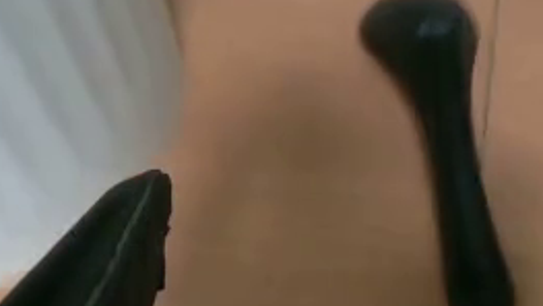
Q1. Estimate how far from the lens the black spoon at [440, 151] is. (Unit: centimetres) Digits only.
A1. 26.0

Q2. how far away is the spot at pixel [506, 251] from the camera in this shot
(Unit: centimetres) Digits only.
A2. 25.3

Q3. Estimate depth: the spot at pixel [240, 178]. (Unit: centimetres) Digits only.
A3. 27.8

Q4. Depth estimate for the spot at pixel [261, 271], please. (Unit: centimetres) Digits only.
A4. 25.4

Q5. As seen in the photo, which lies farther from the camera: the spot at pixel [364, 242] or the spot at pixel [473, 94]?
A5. spot at pixel [473, 94]

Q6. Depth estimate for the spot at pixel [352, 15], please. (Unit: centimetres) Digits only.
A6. 33.5

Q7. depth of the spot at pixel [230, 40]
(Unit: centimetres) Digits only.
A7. 32.2

